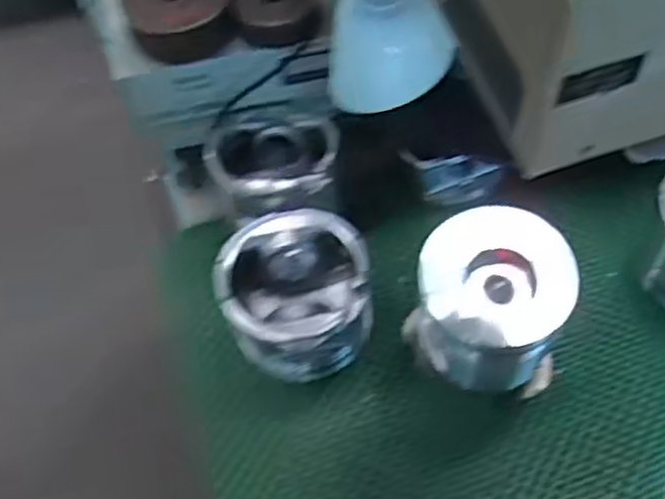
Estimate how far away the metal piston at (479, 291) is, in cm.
58.2
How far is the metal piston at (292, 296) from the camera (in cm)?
60.5
